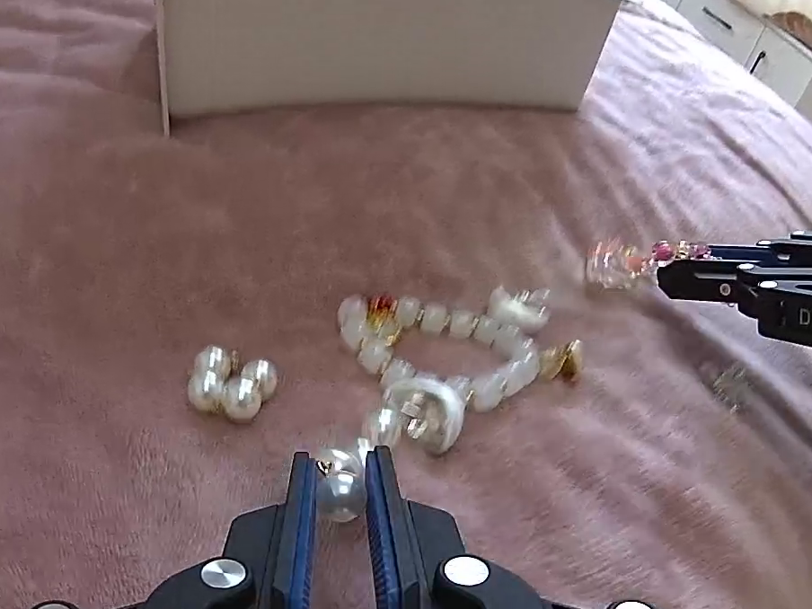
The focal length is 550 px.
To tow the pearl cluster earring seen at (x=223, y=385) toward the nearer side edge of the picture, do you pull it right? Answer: No
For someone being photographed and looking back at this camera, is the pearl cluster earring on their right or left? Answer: Right
